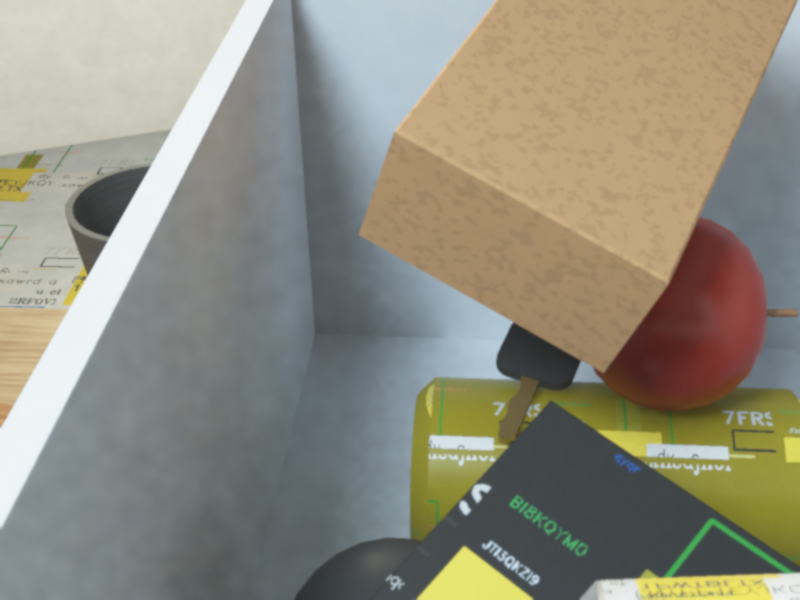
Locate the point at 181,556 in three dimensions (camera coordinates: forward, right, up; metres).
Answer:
(0.303, -0.057, -0.067)

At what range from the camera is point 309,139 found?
1.545 feet

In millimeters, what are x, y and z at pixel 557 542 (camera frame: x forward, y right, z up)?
(270, 37, -57)

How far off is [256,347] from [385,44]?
0.438 ft

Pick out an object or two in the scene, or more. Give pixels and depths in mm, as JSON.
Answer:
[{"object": "key", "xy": [532, 373], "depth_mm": 382}]

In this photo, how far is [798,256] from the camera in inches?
18.99

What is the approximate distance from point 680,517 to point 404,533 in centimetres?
16.4

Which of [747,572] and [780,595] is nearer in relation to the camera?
[780,595]

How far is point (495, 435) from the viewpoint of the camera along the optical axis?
1.210 feet

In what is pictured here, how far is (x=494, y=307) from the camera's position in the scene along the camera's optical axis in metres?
0.31

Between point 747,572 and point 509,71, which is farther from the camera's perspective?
point 509,71

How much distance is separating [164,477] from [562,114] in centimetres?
13.7

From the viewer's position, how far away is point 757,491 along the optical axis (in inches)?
14.10

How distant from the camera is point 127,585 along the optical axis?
10.15 inches

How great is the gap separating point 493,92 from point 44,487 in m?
0.15

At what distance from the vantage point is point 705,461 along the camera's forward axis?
36.1 cm

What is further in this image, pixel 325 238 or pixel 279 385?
pixel 325 238

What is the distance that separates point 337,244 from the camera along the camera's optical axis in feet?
1.63
